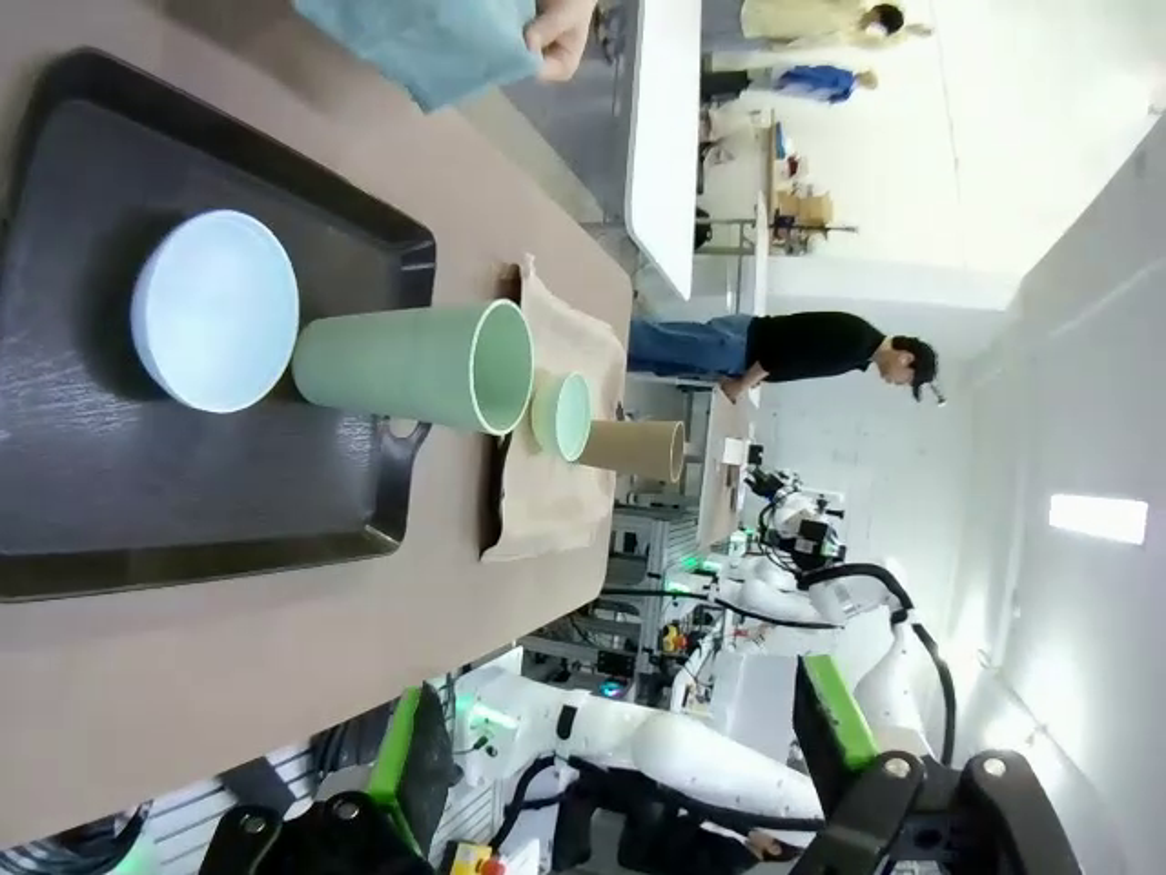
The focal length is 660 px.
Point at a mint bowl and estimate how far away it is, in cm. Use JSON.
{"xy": [562, 416], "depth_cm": 84.3}
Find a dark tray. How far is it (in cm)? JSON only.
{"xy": [73, 493], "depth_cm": 30.1}
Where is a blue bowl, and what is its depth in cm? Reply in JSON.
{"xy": [215, 310], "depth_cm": 35.4}
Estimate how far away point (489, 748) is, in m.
1.027
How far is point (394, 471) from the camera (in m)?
0.610
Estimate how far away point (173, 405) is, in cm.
37.6
